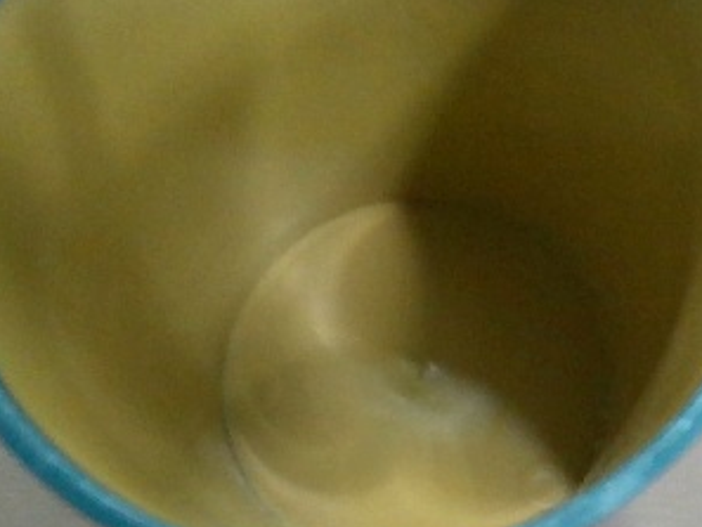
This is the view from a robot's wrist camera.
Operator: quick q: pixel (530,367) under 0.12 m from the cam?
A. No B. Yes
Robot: A.
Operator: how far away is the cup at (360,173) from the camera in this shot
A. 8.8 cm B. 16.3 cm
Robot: B.
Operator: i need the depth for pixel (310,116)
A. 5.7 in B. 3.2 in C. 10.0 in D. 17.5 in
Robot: A.
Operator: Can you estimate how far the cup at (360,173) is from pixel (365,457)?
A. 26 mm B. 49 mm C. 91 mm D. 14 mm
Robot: B.
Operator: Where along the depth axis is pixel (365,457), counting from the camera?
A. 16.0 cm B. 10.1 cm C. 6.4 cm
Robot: A.
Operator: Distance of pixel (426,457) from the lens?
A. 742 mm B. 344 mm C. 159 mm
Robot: C.
